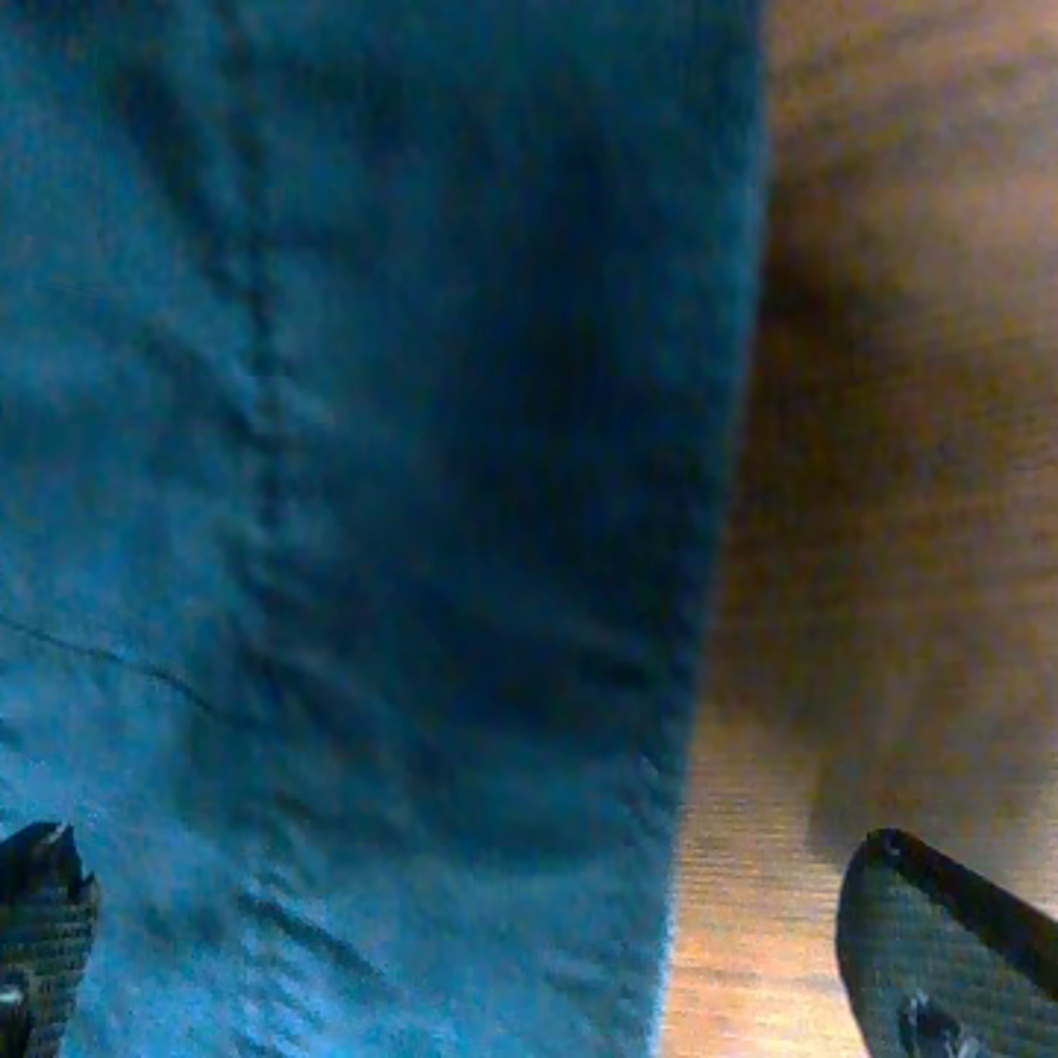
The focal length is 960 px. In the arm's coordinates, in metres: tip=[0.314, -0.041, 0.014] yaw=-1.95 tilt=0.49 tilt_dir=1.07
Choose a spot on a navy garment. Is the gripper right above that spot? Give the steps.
Navy garment: at (136, 342)
Where the gripper would land: (564, 745)
Gap right in the image ~ -0.060 m
Gap up in the image ~ 0.044 m
Image right, in the arm's axes = (cos(yaw), sin(yaw)) = (cos(-1.95), sin(-1.95)) = (-0.370, -0.929)
Image up, in the arm's axes = (-sin(yaw), cos(yaw)) = (0.929, -0.370)
Move = gap right * image right + gap up * image up = -0.060 * (-0.370, -0.929) + 0.044 * (0.929, -0.370) = (0.063, 0.039) m
New position = tip + move = (0.314, -0.041) + (0.063, 0.039) = (0.377, -0.002) m
Distance to move = sqrt(0.063**2 + 0.039**2) = 0.074 m
Lined up (within 0.02 m)? 0.074 >= 0.02, so no
